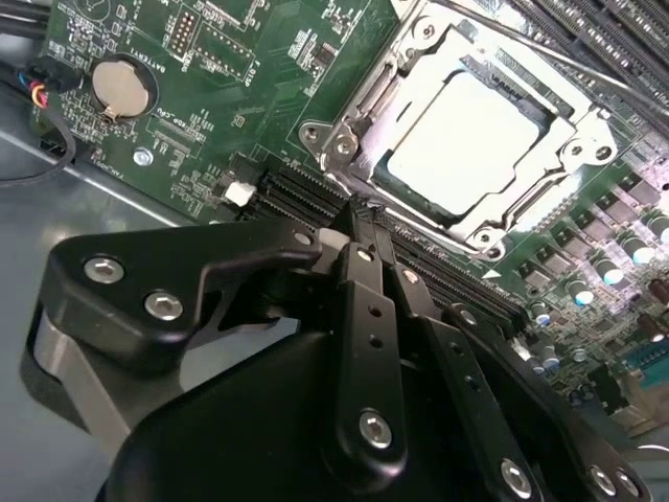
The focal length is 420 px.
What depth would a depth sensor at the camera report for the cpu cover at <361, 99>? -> 14.4cm.
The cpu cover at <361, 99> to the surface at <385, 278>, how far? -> 6.3cm.
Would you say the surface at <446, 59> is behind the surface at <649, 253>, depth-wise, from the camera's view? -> No.
